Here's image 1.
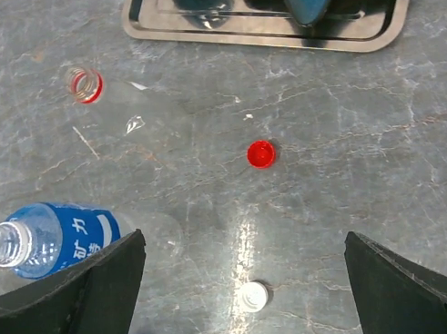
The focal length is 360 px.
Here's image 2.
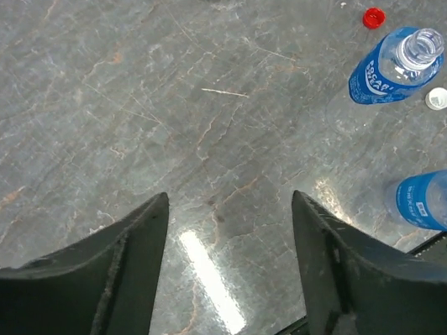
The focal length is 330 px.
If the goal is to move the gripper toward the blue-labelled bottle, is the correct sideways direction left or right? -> right
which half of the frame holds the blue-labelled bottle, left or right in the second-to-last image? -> left
